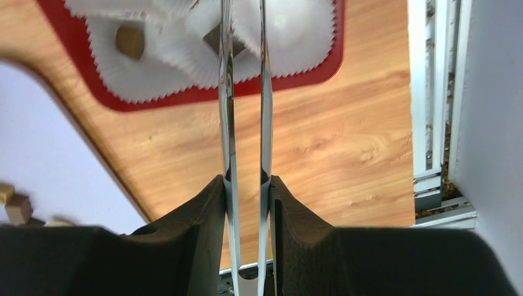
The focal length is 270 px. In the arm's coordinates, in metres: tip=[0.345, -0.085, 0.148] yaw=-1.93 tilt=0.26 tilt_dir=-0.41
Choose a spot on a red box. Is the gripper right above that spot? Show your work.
Red box: pixel (74, 49)
Where the gripper would land: (251, 90)
Error right in the image ~ -0.120 m
Error up in the image ~ 0.053 m
Image right, in the arm's axes = (cos(yaw), sin(yaw)) = (cos(-1.93), sin(-1.93)) = (-0.352, -0.936)
Image up, in the arm's axes = (-sin(yaw), cos(yaw)) = (0.936, -0.352)
Move = error right * image right + error up * image up = -0.120 * (-0.352, -0.936) + 0.053 * (0.936, -0.352) = (0.092, 0.094) m
New position = tip + move = (0.345, -0.085) + (0.092, 0.094) = (0.437, 0.009) m
Length of the move = sqrt(0.092**2 + 0.094**2) = 0.132 m
Lined up (within 0.02 m)? 0.132 >= 0.02, so no
